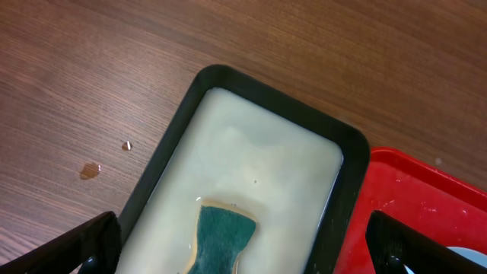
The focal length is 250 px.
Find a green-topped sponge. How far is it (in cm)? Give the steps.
Position in the image: (225, 227)
Opposite edges: (196, 237), (244, 246)
Size in pixels = √((244 - 196)² + (246 - 237)²) = 49 px
Actual size ≈ 4.9 cm
Depth = focal length × actual size / size in pixels = 250 × 4.9 / 49 = 25.0 cm
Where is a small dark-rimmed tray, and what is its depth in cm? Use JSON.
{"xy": [217, 76], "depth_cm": 25.2}
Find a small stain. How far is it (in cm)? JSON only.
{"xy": [92, 168], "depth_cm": 24.4}
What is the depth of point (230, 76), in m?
0.25
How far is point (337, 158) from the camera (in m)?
0.27
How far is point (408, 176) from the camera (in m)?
0.28
